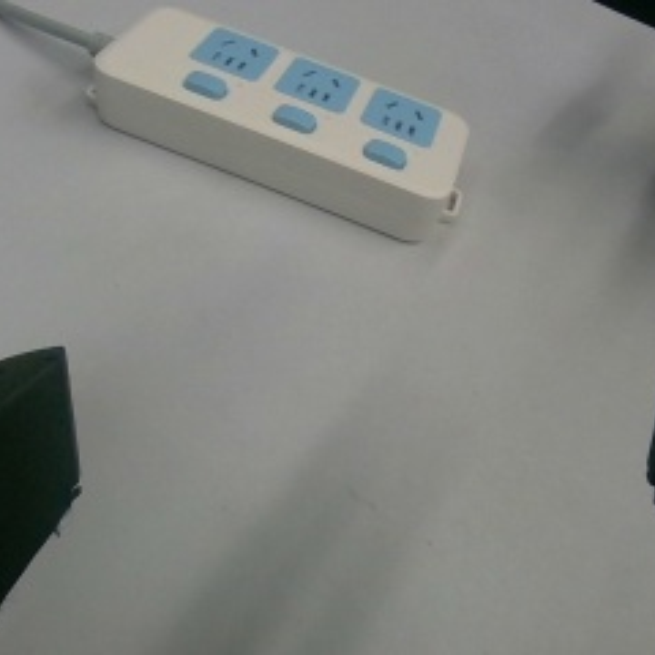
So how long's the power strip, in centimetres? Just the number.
16.8
